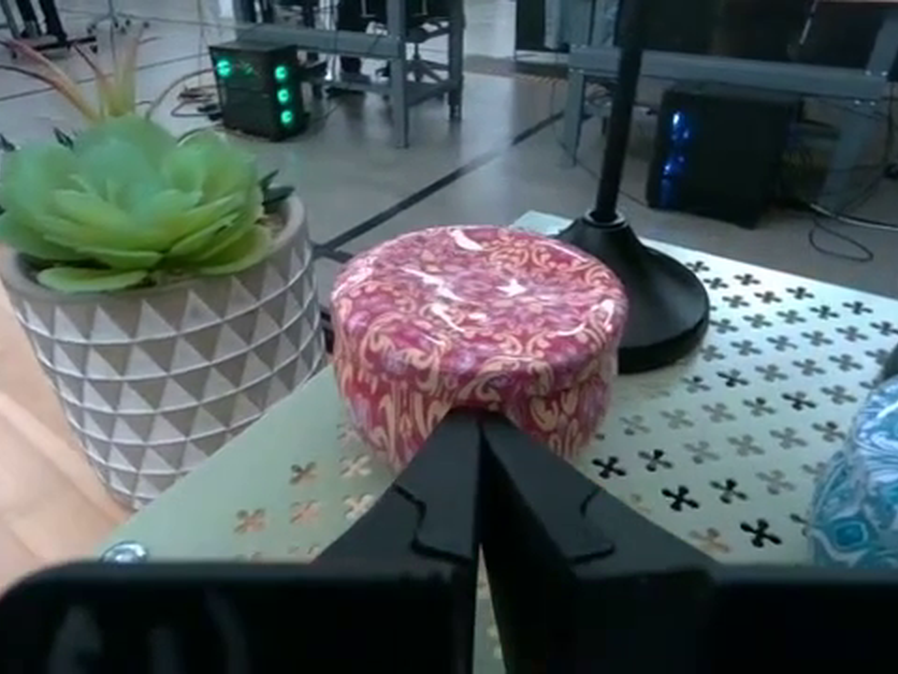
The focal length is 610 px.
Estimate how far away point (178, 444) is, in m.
0.26
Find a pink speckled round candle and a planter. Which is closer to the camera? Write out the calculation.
Pink speckled round candle: at (477, 309), depth ≈ 11.9 cm
Planter: at (171, 362), depth ≈ 24.0 cm
Depths: 11.9 < 24.0
Closer to the camera: pink speckled round candle
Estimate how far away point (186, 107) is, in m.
3.99
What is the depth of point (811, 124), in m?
2.48
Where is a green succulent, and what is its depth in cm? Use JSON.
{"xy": [124, 205], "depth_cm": 21.5}
